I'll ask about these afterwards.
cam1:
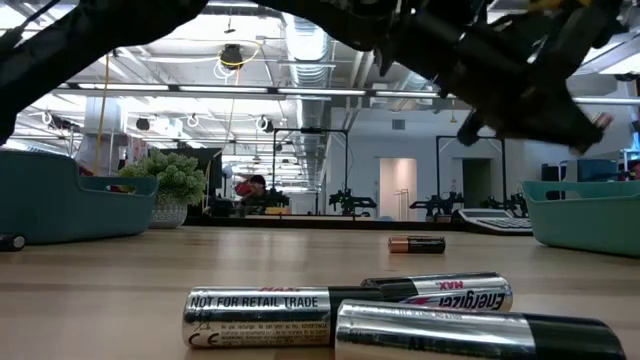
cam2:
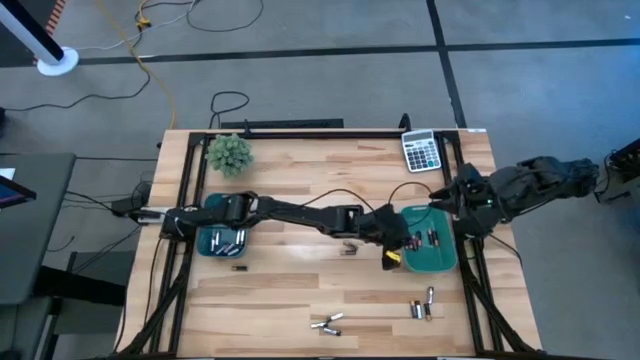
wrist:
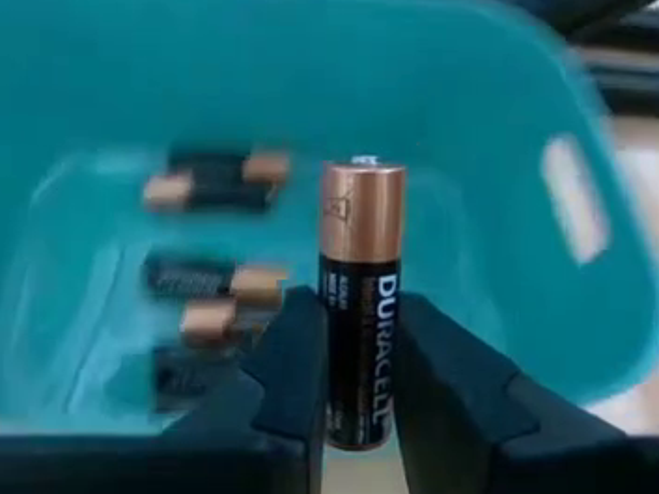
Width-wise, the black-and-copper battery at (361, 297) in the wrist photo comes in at 11 millimetres.
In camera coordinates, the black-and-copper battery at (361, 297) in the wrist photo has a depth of 92 millimetres.
